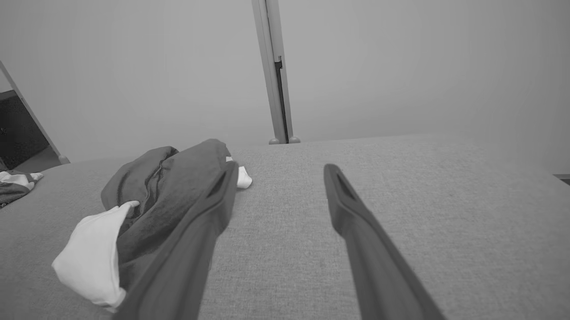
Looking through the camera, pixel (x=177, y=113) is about 75 centimetres away.
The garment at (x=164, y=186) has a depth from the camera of 23 centimetres.
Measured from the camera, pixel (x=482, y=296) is 16 centimetres away.
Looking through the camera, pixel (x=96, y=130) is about 83 centimetres away.
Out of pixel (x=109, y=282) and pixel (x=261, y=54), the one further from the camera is pixel (x=261, y=54).
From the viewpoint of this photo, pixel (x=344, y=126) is 70 centimetres away.
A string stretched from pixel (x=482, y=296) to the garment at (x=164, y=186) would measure 30 centimetres.
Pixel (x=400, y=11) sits 53 centimetres from the camera.
